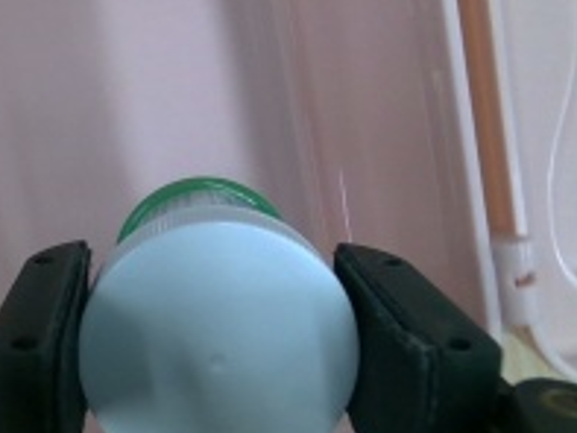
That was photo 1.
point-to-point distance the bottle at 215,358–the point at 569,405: 4cm.
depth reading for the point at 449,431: 8cm.
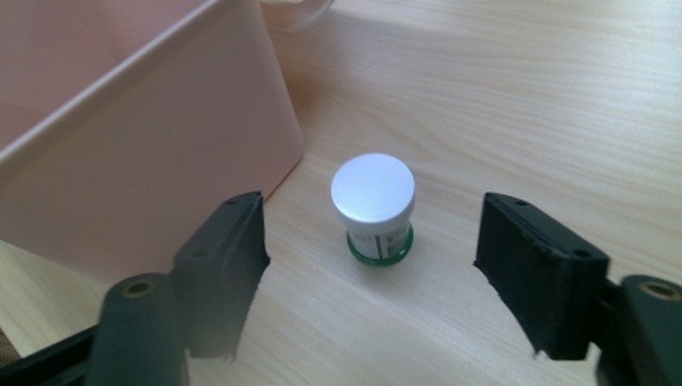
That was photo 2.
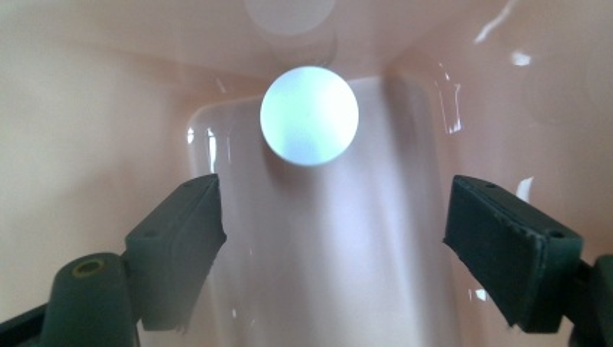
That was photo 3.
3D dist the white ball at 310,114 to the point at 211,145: 8cm.
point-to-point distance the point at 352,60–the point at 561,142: 12cm.
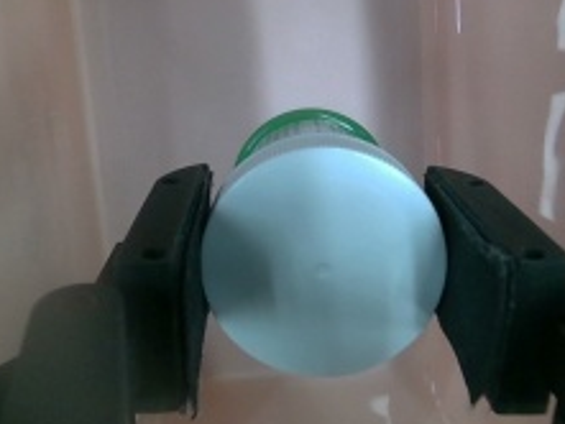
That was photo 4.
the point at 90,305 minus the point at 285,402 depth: -20cm.
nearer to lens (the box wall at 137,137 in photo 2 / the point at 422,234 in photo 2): The box wall at 137,137 in photo 2.
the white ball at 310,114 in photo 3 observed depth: 13cm.
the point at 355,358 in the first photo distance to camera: 9cm.
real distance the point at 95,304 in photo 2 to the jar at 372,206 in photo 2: 19cm.
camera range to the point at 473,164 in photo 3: 17cm.
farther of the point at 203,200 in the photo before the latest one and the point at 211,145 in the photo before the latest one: The point at 211,145 in the photo before the latest one.
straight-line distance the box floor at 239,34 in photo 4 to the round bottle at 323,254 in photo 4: 16cm.
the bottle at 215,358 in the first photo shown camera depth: 9cm.
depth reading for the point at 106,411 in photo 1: 9cm.
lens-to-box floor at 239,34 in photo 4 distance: 22cm.
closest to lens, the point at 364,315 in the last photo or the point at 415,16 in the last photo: The point at 364,315 in the last photo.
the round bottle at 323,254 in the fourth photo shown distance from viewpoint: 9cm.
